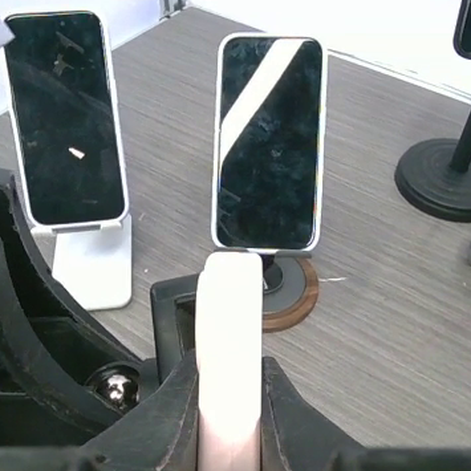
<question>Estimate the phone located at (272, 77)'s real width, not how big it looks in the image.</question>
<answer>Close to 7.3 centimetres.</answer>
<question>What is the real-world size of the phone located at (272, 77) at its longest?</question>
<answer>My estimate is 14.7 centimetres.</answer>
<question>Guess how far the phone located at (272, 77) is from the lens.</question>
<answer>About 35.3 centimetres from the camera.</answer>
